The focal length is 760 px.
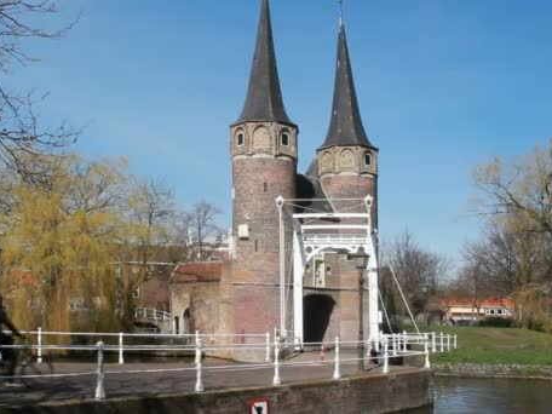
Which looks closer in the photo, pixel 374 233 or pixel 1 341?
pixel 1 341

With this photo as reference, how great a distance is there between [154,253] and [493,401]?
19.3 meters

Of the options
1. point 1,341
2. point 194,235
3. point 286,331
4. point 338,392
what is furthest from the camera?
point 194,235

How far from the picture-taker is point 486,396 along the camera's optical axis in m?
23.7

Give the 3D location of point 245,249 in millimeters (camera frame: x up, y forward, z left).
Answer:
(-1754, 31171, 1262)

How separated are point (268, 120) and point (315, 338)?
420 inches

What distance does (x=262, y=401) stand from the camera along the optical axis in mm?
11717

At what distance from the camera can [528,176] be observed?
33209mm

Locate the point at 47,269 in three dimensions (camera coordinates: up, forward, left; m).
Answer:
(-2.26, 27.58, 8.28)

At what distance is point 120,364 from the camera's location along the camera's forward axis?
662 inches

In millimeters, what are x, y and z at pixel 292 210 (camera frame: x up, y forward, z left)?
(-129, 32546, -694)

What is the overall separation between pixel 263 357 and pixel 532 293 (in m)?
11.9

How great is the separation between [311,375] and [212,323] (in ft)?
64.2

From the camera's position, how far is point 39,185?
9.35 meters

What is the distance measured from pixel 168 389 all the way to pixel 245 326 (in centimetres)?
1927

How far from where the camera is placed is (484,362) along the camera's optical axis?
31.1 metres

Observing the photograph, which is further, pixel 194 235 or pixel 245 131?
pixel 194 235

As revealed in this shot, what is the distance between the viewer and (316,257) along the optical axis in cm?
3463

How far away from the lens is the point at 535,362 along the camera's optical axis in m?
29.9

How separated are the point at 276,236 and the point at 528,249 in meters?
18.3

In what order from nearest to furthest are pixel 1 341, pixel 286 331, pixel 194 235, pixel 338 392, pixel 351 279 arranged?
pixel 1 341 < pixel 338 392 < pixel 286 331 < pixel 351 279 < pixel 194 235

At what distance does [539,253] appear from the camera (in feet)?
138
